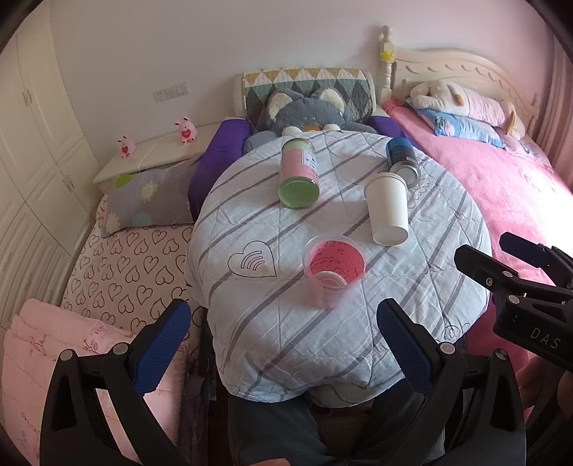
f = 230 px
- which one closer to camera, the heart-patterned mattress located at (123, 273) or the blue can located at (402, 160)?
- Weighing the heart-patterned mattress located at (123, 273) against the blue can located at (402, 160) for camera distance, the nearer is the blue can.
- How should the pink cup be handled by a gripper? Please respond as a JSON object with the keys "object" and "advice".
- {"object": "pink cup", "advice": "Grip the sides gently and keep it upright."}
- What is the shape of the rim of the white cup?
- Round
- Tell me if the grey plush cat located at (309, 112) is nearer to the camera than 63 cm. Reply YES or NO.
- NO
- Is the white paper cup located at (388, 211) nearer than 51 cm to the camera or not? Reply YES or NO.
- YES
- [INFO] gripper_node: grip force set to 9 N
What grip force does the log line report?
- 9 N
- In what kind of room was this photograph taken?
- A bedroom
